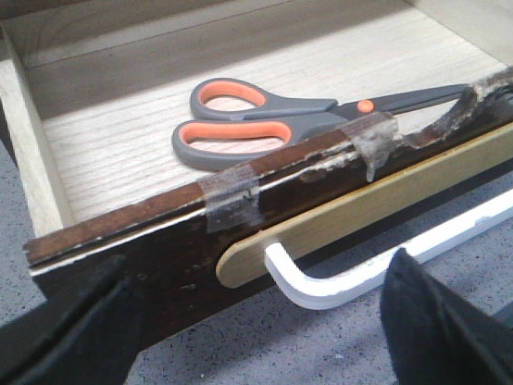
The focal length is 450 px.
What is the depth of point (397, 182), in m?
0.190
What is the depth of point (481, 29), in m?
0.327
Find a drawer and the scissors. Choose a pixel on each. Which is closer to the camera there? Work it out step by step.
Drawer: pixel (93, 77), depth ≈ 31.9 cm
Scissors: pixel (292, 119), depth ≈ 26.8 cm
Depths: 26.8 < 31.9
Closer to the camera: scissors
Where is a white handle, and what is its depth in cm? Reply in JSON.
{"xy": [312, 292], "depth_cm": 16.4}
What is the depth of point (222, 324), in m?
0.318
